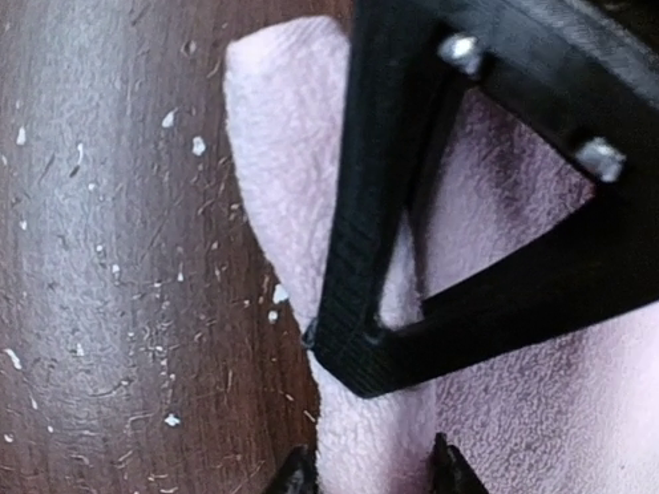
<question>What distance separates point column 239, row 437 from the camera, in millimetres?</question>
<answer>About 108 mm</answer>
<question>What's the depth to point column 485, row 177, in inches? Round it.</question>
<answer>About 4 in</answer>
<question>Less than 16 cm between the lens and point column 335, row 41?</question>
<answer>Yep</answer>
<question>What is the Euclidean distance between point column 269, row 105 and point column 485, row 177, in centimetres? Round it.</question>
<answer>About 5 cm</answer>
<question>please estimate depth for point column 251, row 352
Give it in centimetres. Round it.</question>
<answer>About 11 cm</answer>
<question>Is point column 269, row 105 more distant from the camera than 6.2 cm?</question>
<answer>Yep</answer>
